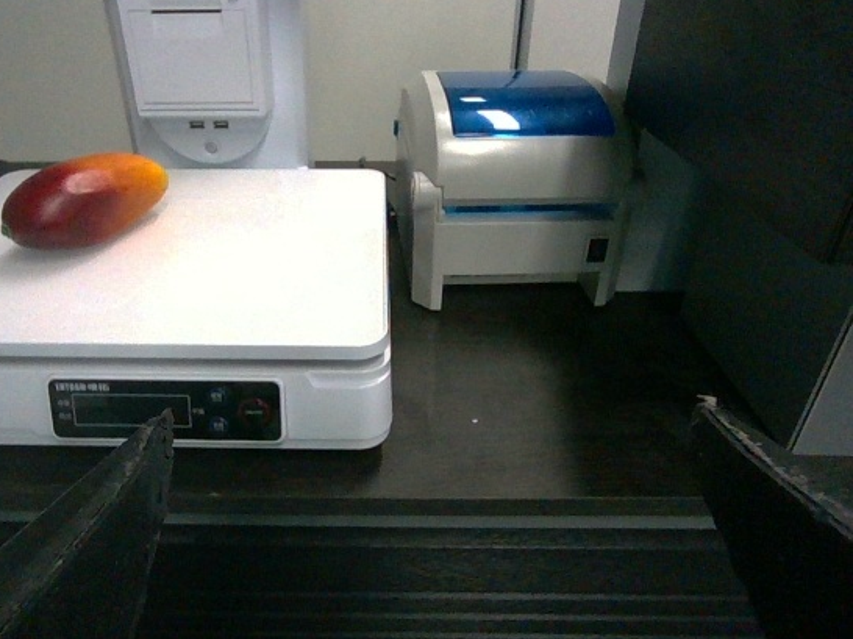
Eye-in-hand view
In order to align with the mango at 82,199, should the arm translate left or right?
Answer: Left
if the hand moves 0.13m straight ahead, does it still fall short of the mango at 82,199
Yes or no?
Answer: Yes
